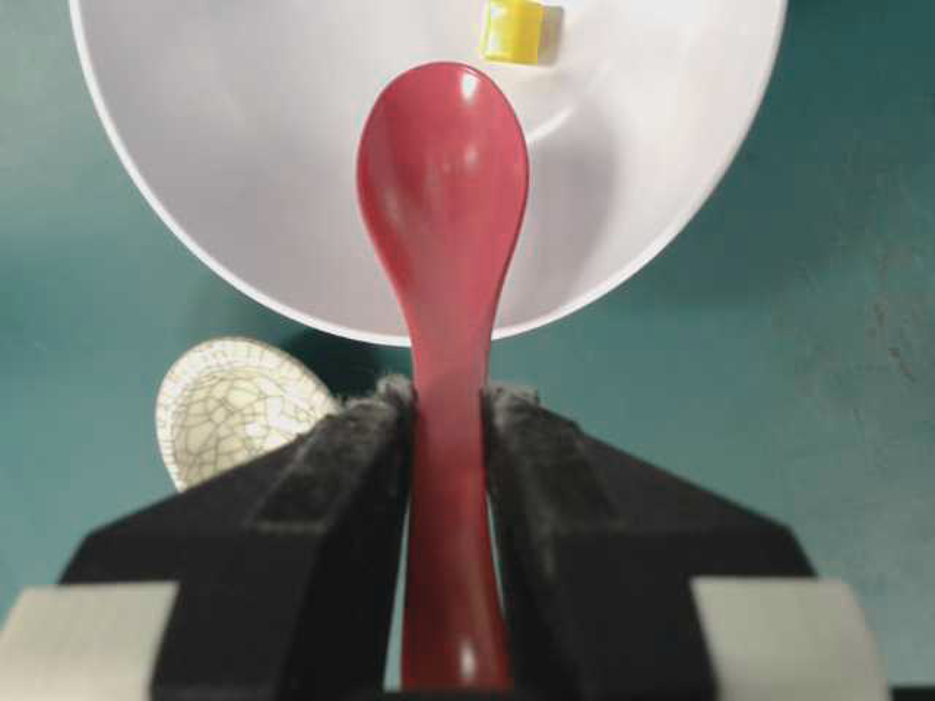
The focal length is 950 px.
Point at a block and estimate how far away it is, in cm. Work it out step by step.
Position in the image: (514, 31)
Edges: (484, 27), (540, 34)
Apparent size = sqrt((540 - 484)^2 + (34 - 27)^2) = 56 px
Actual size ≈ 1.4 cm
Depth = focal length * actual size / apparent size = 950 * 1.4 / 56 = 23.8 cm
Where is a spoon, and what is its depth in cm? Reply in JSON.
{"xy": [443, 190], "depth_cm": 17.9}
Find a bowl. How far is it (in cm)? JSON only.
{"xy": [219, 145], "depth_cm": 23.5}
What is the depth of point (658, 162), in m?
0.208
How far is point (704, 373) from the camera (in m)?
0.264
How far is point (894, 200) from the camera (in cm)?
23.5
